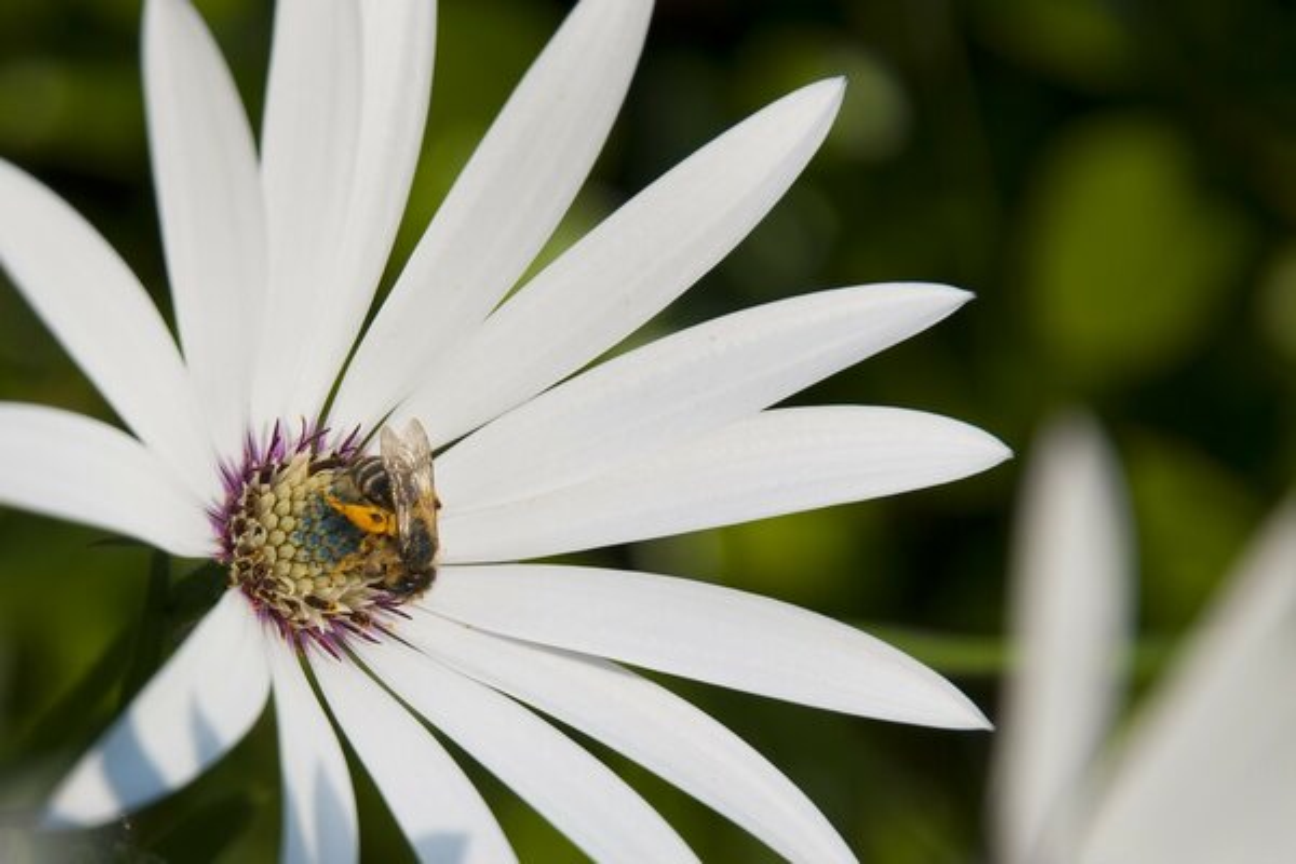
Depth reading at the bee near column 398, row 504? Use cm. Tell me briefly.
Estimated at 16.7 cm.
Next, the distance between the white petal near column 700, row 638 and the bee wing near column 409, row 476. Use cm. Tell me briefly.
Estimated: 2.0 cm.
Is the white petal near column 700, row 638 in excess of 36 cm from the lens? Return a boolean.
False
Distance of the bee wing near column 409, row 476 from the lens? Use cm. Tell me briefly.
I'd say 16.7 cm.
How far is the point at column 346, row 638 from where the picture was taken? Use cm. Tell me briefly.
Around 16.5 cm.
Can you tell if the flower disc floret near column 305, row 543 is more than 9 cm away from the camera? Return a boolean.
True
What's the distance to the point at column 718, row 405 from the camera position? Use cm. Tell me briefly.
Its depth is about 16.1 cm.
